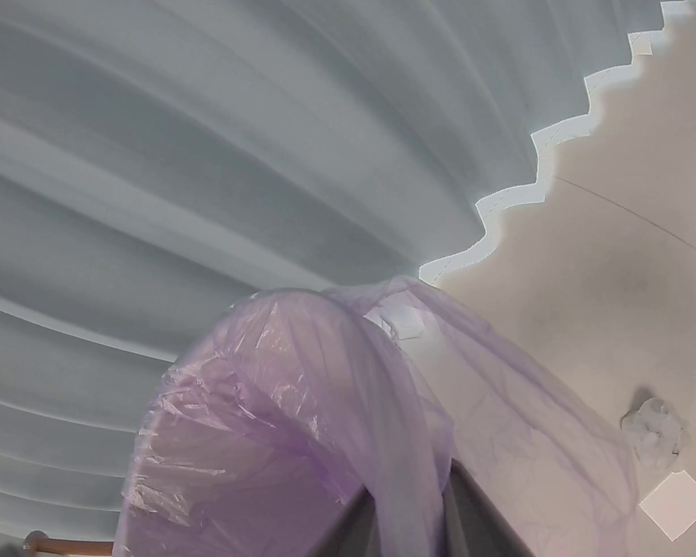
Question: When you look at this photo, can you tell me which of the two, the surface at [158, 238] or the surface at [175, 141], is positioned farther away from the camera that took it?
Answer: the surface at [158, 238]

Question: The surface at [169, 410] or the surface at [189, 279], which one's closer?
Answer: the surface at [169, 410]

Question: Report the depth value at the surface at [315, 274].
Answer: about 464 millimetres

